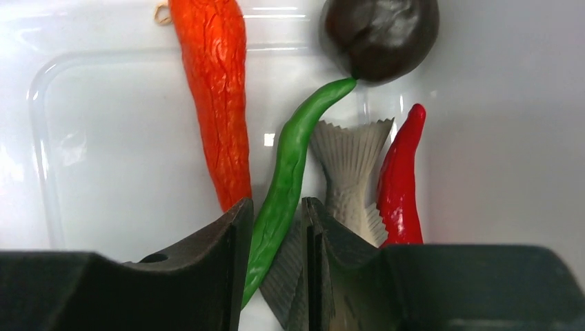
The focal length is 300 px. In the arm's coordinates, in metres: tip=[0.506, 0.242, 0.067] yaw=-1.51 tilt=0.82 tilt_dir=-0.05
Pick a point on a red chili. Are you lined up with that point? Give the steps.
Red chili: at (397, 196)
Where the gripper would land if it went straight down: (272, 194)
Offset right in the picture ≈ 0.076 m
Offset up in the picture ≈ -0.002 m
Picture right, in the arm's axes = (cos(yaw), sin(yaw)) = (cos(-1.51), sin(-1.51)) = (0.061, -0.998)
Picture up, in the arm's axes = (-sin(yaw), cos(yaw)) = (0.998, 0.061)
Move = offset right × picture right + offset up × picture up = 0.076 × (0.061, -0.998) + (-0.002) × (0.998, 0.061) = (0.003, -0.076) m
New position = tip + move = (0.506, 0.242) + (0.003, -0.076) = (0.509, 0.166) m
Distance to move = √(0.003² + (-0.076)²) = 0.076 m
Lined up (within 0.02 m)? 0.076 ≥ 0.02, so no
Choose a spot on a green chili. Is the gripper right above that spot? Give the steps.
Green chili: at (281, 201)
Where the gripper would land if it went straight down: (272, 194)
Offset right in the picture ≈ 0.006 m
Offset up in the picture ≈ -0.004 m
Picture right, in the arm's axes = (cos(yaw), sin(yaw)) = (cos(-1.51), sin(-1.51)) = (0.061, -0.998)
Picture up, in the arm's axes = (-sin(yaw), cos(yaw)) = (0.998, 0.061)
Move = offset right × picture right + offset up × picture up = 0.006 × (0.061, -0.998) + (-0.004) × (0.998, 0.061) = (-0.004, -0.006) m
New position = tip + move = (0.506, 0.242) + (-0.004, -0.006) = (0.502, 0.236) m
Distance to move = √((-0.004)² + (-0.006)²) = 0.007 m
Lined up (within 0.02 m)? 0.007 < 0.02, so yes
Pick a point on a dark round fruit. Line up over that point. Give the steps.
Dark round fruit: at (379, 34)
Where the gripper would land if it went straight down: (272, 194)
Offset right in the picture ≈ 0.050 m
Offset up in the picture ≈ 0.083 m
Picture right, in the arm's axes = (cos(yaw), sin(yaw)) = (cos(-1.51), sin(-1.51)) = (0.061, -0.998)
Picture up, in the arm's axes = (-sin(yaw), cos(yaw)) = (0.998, 0.061)
Move = offset right × picture right + offset up × picture up = 0.050 × (0.061, -0.998) + 0.083 × (0.998, 0.061) = (0.086, -0.045) m
New position = tip + move = (0.506, 0.242) + (0.086, -0.045) = (0.592, 0.197) m
Distance to move = √(0.086² + (-0.045)²) = 0.097 m
Lined up to begin with (within 0.02 m)? 0.097 ≥ 0.02, so no
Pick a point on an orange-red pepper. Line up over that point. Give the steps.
Orange-red pepper: at (207, 20)
Where the gripper would land if it went straight down: (272, 194)
Offset right in the picture ≈ -0.033 m
Offset up in the picture ≈ 0.089 m
Picture right, in the arm's axes = (cos(yaw), sin(yaw)) = (cos(-1.51), sin(-1.51)) = (0.061, -0.998)
Picture up, in the arm's axes = (-sin(yaw), cos(yaw)) = (0.998, 0.061)
Move = offset right × picture right + offset up × picture up = -0.033 × (0.061, -0.998) + 0.089 × (0.998, 0.061) = (0.087, 0.038) m
New position = tip + move = (0.506, 0.242) + (0.087, 0.038) = (0.593, 0.280) m
Distance to move = √(0.087² + 0.038²) = 0.095 m
Lined up to begin with (within 0.02 m)? 0.095 ≥ 0.02, so no
